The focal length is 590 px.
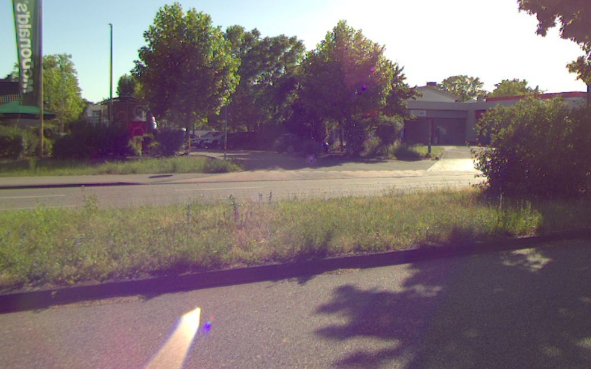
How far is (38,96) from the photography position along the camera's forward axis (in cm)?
2964

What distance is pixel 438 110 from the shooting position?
61391mm

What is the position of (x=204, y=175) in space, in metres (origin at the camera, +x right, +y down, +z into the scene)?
(-3.46, -0.36, 23.11)

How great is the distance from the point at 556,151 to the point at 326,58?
1073 inches

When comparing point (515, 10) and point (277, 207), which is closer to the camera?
point (277, 207)

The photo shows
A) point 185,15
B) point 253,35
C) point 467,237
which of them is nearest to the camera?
point 467,237

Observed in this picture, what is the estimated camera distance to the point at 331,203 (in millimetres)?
10443

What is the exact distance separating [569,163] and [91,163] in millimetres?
19826

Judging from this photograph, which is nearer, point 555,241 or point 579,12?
point 555,241

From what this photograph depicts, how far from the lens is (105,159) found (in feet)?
86.9

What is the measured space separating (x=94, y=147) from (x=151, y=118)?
523 cm

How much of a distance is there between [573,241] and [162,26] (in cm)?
2835

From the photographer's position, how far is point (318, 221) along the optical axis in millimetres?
7856

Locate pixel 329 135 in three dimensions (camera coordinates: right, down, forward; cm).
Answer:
(284, -396, 4915)

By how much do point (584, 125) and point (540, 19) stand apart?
232cm

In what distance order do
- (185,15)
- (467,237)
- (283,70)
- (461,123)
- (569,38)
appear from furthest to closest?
(461,123) > (283,70) > (185,15) > (569,38) > (467,237)

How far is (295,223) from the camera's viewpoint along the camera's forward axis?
775cm

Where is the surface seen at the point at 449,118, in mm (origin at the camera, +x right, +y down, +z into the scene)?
(16503, -6768, 62311)

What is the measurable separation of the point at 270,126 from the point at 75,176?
35063 millimetres

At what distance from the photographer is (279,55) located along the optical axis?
5498 centimetres

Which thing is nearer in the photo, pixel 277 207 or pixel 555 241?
pixel 555 241

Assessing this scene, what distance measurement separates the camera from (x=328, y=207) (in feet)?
30.3

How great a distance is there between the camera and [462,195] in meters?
10.7
